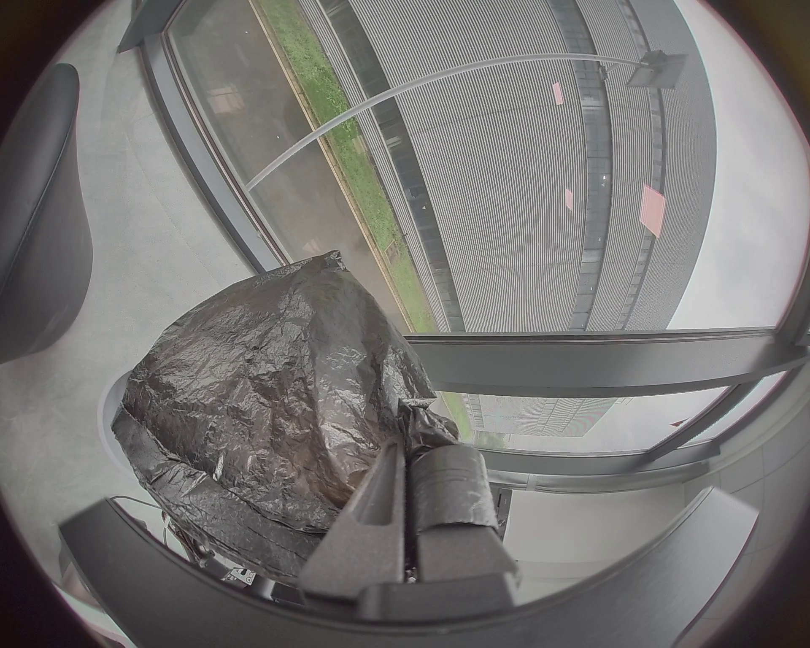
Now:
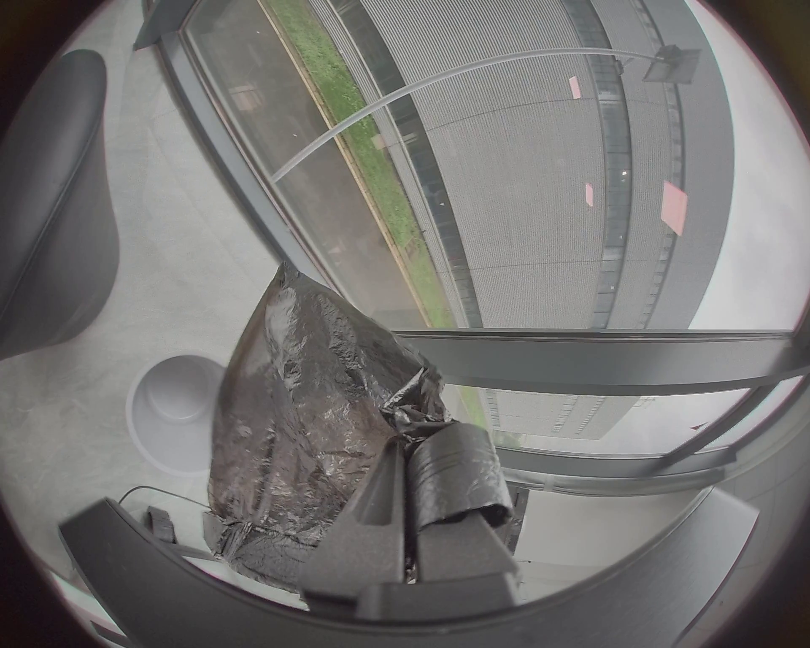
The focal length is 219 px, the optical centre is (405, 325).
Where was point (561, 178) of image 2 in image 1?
[542, 182]
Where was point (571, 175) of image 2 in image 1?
[552, 179]
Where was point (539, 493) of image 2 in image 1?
[522, 493]
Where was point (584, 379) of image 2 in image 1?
[565, 381]
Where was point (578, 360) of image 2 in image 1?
[558, 362]
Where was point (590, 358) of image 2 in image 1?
[570, 361]
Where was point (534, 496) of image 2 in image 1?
[517, 496]
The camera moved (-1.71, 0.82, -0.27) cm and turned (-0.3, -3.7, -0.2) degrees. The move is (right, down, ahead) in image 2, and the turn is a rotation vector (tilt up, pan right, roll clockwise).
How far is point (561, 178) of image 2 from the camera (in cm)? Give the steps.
Match in image 1: (542, 182)
Lens distortion: too large to triangulate
Estimated depth ≈ 33.3 cm
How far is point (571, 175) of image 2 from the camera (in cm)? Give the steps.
Match in image 1: (552, 179)
Lens distortion: too large to triangulate
Estimated depth ≈ 31.9 cm
